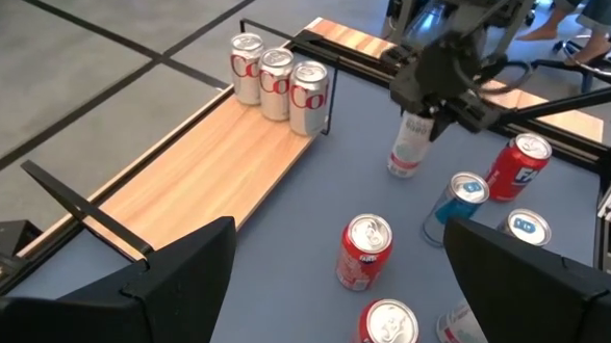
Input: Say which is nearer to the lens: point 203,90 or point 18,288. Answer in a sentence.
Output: Point 18,288 is nearer.
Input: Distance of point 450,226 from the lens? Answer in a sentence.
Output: Point 450,226 sits about 10.4 cm away.
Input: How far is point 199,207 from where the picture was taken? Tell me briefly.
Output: 52.6 cm, roughly.
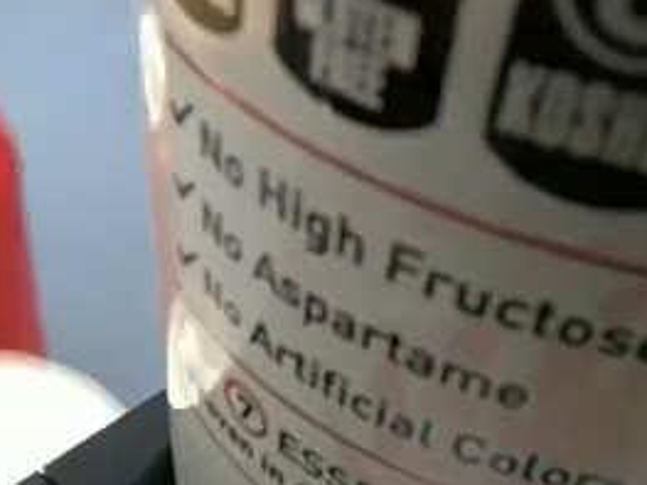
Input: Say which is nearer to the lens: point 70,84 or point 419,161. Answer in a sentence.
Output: Point 419,161 is nearer.
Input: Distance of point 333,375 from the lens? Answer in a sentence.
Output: Point 333,375 sits about 5.0 cm away.
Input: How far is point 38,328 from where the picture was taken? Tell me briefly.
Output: 20.1 cm, roughly.
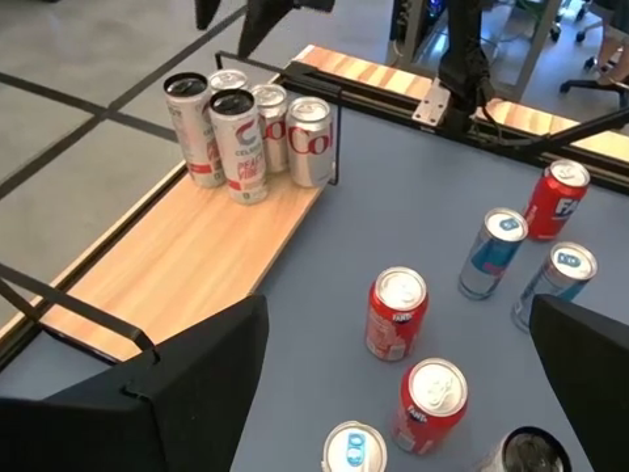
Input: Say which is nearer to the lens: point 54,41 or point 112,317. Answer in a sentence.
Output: Point 112,317 is nearer.
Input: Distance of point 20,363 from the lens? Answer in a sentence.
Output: Point 20,363 sits about 53.9 cm away.
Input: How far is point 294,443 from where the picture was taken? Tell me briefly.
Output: 46.9 cm, roughly.
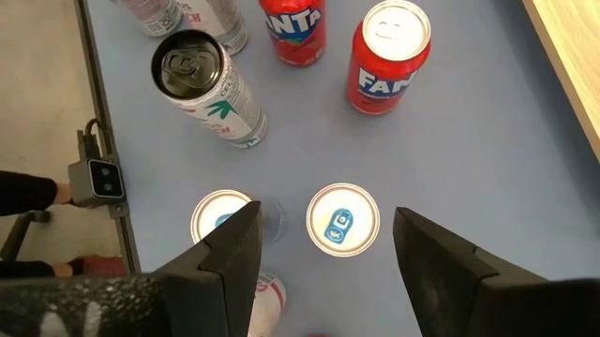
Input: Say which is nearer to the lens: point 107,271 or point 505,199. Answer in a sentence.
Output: Point 505,199 is nearer.
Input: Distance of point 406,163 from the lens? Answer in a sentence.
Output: Point 406,163 sits about 34.9 cm away.
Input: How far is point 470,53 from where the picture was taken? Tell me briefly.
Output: 36.3 cm, roughly.
